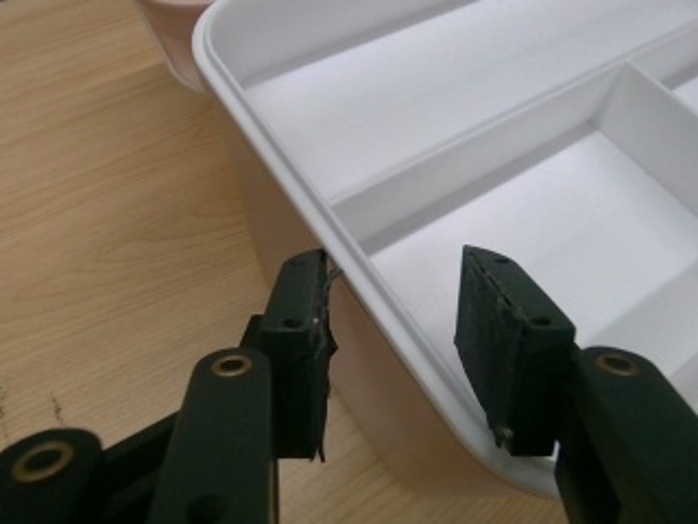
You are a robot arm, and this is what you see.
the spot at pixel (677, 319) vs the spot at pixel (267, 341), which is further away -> spot at pixel (677, 319)
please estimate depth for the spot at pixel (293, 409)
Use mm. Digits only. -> 72
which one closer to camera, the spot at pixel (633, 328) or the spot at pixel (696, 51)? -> spot at pixel (633, 328)
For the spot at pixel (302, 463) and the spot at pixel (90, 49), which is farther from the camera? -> spot at pixel (90, 49)
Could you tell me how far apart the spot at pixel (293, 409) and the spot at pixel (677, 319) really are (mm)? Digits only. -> 134
